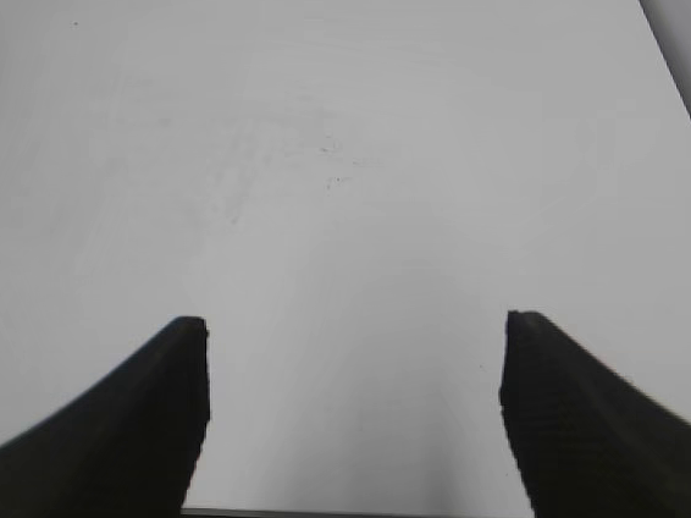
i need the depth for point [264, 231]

43.7 cm

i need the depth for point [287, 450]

35.2 cm

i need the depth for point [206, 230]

43.5 cm

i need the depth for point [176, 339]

10.6 cm

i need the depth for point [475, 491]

34.5 cm

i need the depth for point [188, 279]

41.2 cm

